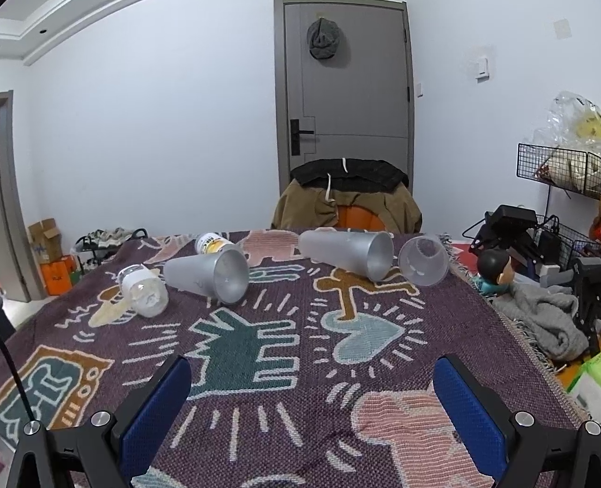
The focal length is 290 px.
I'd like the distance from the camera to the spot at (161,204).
About 1.91 meters.
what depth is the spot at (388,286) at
Close to 0.47 meters.
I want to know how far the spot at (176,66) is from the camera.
Approximately 1.58 meters.
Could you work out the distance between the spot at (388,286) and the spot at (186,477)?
About 0.41 meters.
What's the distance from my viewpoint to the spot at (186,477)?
It's 0.17 meters away.
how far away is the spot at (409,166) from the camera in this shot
The camera is 1.82 meters from the spot at (409,166).
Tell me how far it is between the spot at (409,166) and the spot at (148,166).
Somewhere around 1.81 meters.
